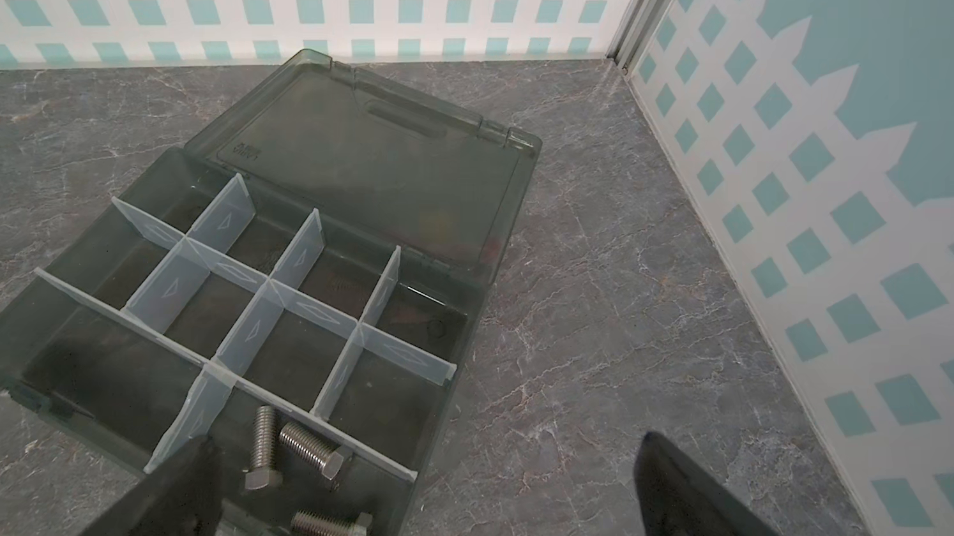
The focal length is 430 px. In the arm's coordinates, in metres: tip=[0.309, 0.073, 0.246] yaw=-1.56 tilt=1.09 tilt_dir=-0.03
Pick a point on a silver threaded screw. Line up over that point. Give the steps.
Silver threaded screw: pixel (262, 478)
Where the gripper would land: (403, 519)
Error right in the image ≈ -0.088 m
Error up in the image ≈ 0.022 m
Image right, in the arm's axes = (cos(yaw), sin(yaw)) = (cos(-1.56), sin(-1.56)) = (0.011, -1.000)
Image up, in the arm's axes = (-sin(yaw), cos(yaw)) = (1.000, 0.011)
Move = error right × image right + error up × image up = -0.088 × (0.011, -1.000) + 0.022 × (1.000, 0.011) = (0.021, 0.088) m
New position = tip + move = (0.309, 0.073) + (0.021, 0.088) = (0.330, 0.161) m
Distance to move = √(0.021² + 0.088²) = 0.090 m
Lined up already (within 0.02 m)? 0.090 ≥ 0.02, so no
